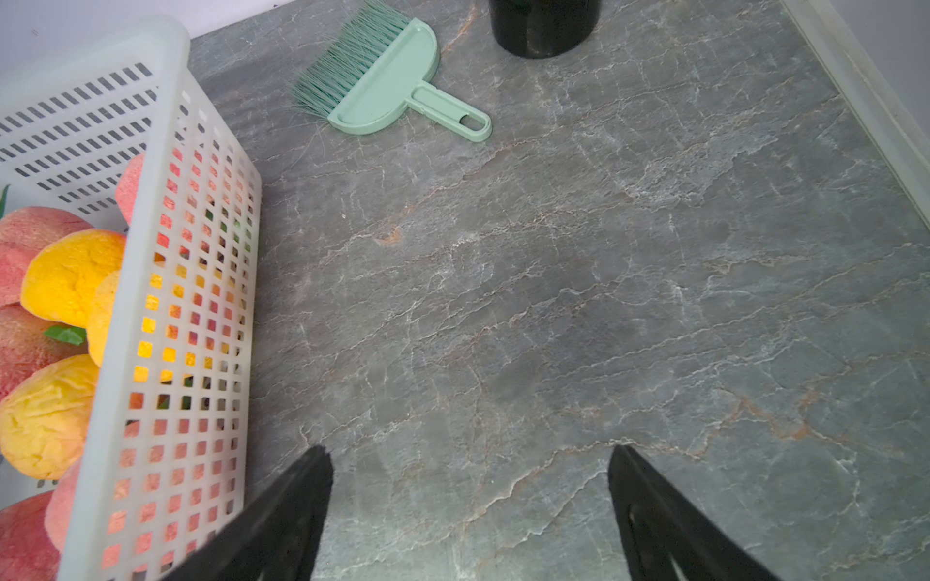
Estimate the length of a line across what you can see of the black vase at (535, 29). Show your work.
Physical size ~ 7.9 cm
Opposite edges: (492, 29), (592, 29)
Size in the image = 592 - 492 = 100 px
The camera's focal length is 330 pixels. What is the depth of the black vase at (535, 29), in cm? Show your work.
Distance from the camera = focal length * physical size / size in the image = 330 * 7.9 / 100 = 26.1 cm
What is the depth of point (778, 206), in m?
0.195
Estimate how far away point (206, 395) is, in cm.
18.2
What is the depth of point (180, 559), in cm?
15.4
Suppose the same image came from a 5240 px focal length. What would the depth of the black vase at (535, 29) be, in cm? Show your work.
Distance from the camera = focal length * physical size / size in the image = 5240 * 7.9 / 100 = 414.0 cm
